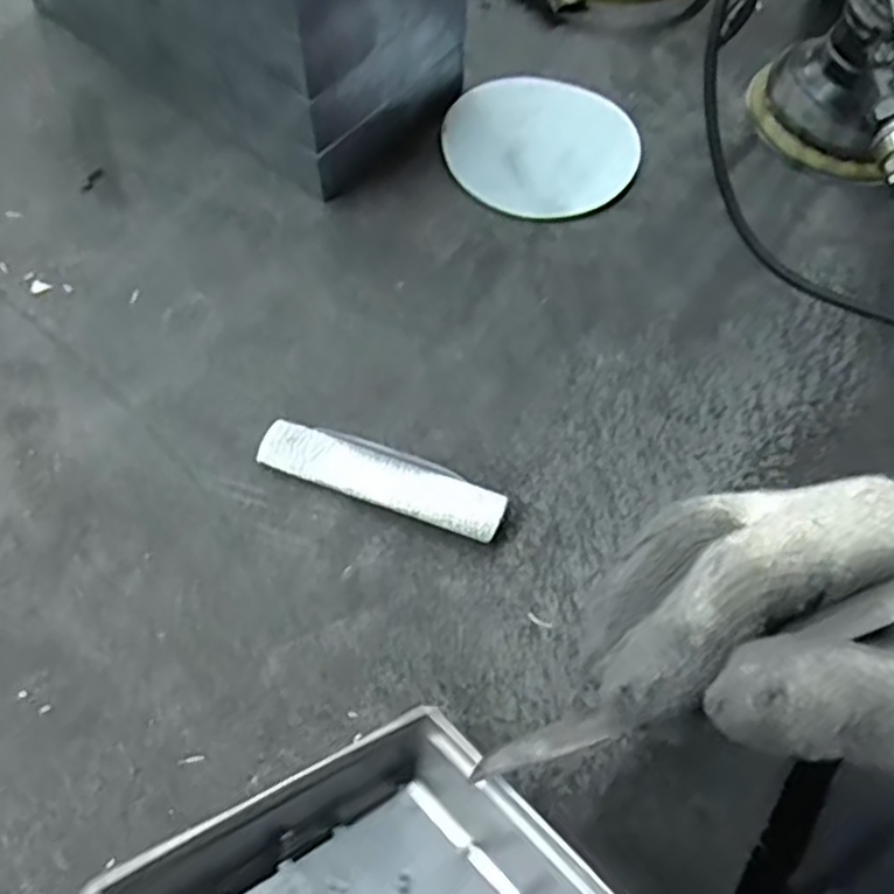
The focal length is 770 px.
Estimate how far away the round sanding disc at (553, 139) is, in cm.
46.1
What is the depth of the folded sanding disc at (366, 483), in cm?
35.6
